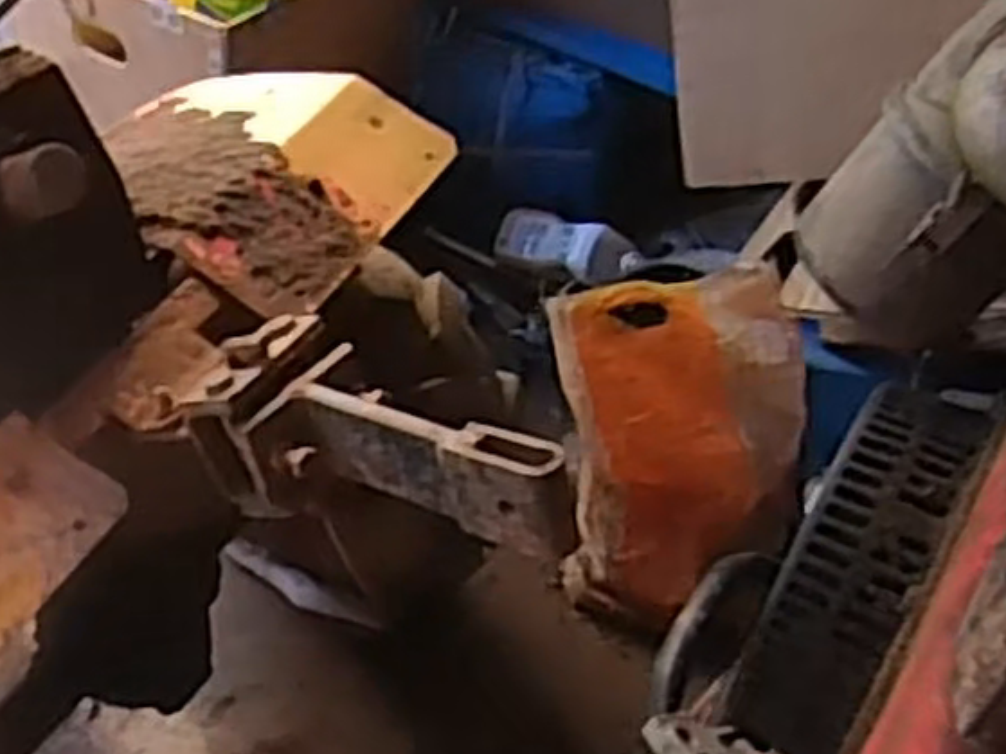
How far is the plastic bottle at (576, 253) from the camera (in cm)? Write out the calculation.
Edge pixels: (495, 235), (642, 265)
Real span ~ 19.2 cm
Span in pixels = sqrt((642 - 495)**2 + (265 - 235)**2) = 150 px
Focal length ~ 1280 px
Distance from the camera = focal length * real span / span in pixels = 1280 * 19.2 / 150 = 163.8 cm
